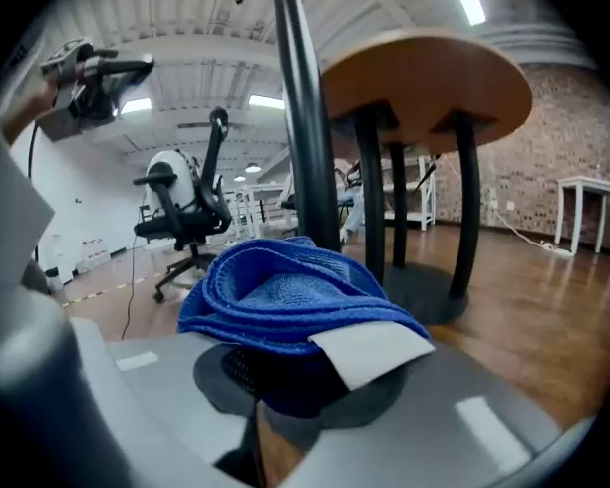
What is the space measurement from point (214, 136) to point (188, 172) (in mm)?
270

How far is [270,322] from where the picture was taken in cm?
6.9

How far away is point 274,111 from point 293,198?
2854 millimetres

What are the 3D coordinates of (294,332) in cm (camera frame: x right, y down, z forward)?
(-0.5, 4.4, 6.9)

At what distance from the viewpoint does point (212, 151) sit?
2.376ft

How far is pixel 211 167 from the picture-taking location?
0.740 metres

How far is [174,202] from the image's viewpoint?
25.03 inches

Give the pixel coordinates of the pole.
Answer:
[300,140]

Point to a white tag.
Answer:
(371,352)

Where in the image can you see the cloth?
[286,299]

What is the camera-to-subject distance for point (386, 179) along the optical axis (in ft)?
7.135

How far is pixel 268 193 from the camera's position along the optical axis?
6.384 feet

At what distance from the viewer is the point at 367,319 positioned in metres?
0.069

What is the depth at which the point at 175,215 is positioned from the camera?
2.054ft

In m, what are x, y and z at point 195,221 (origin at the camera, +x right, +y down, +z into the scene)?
(-0.589, -0.123, 0.705)

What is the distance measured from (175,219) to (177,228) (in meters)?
0.047

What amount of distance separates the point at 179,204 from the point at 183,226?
12.1cm
